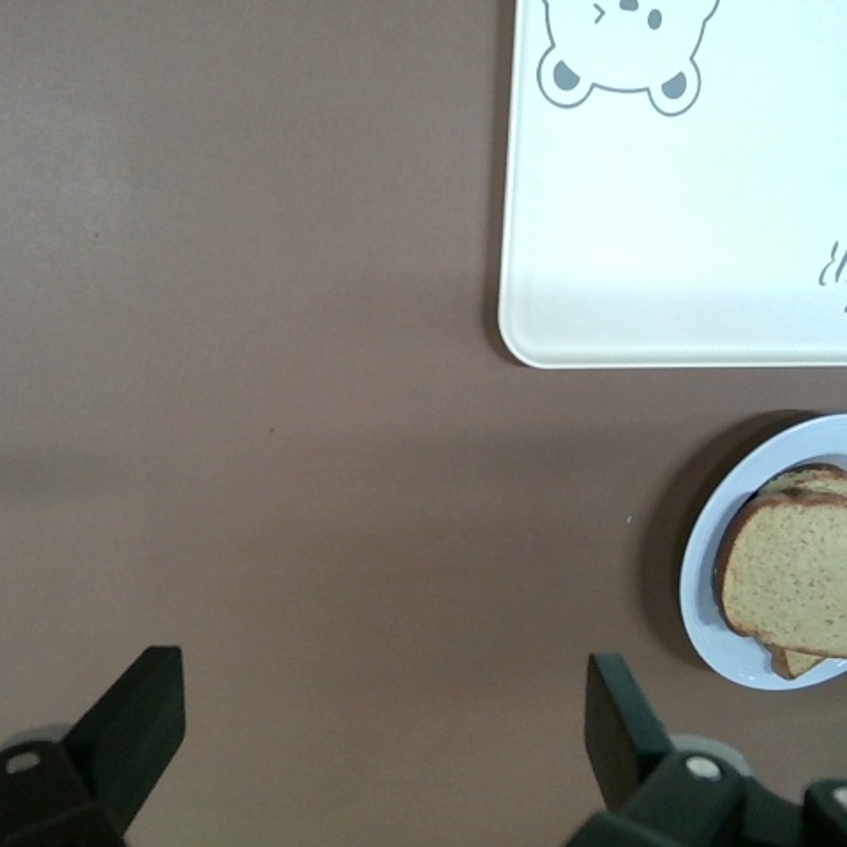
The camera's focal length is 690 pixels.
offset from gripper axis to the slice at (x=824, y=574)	right: 277 mm, then down: 60 mm
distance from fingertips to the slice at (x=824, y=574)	406 mm
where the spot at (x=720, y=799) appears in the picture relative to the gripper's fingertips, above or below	below
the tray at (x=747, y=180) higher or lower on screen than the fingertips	higher
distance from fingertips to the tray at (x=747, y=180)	411 mm
